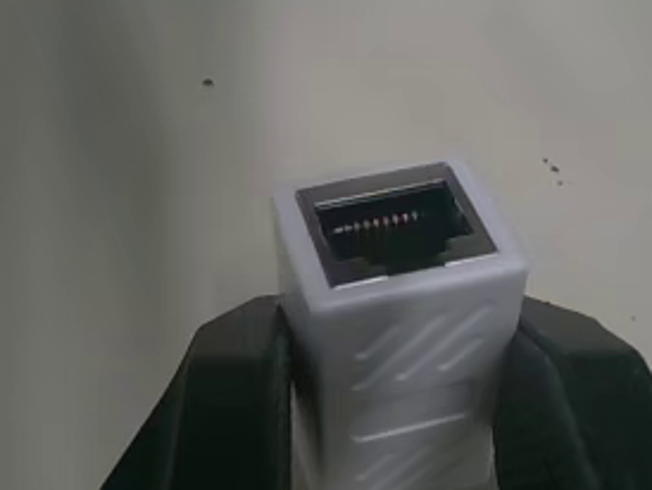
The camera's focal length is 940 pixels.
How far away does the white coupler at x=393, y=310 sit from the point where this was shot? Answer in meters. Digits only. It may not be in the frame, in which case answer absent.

0.082

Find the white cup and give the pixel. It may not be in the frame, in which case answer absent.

absent

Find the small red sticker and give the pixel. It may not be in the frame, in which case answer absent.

absent

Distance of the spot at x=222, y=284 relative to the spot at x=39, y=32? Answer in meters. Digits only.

0.051

